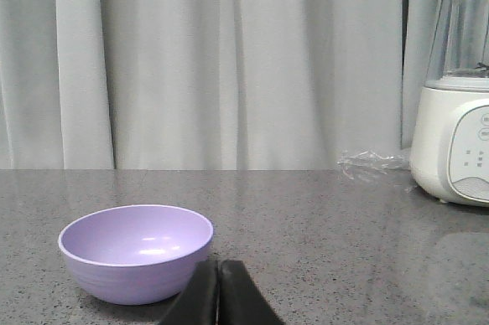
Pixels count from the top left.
Should the TCP slide left or right to align with the small lavender plastic bowl located at (132, 255)?
Left.
From the fingertips, how far forward (along the gripper axis) is the small lavender plastic bowl located at (132, 255)?
26.2 cm.
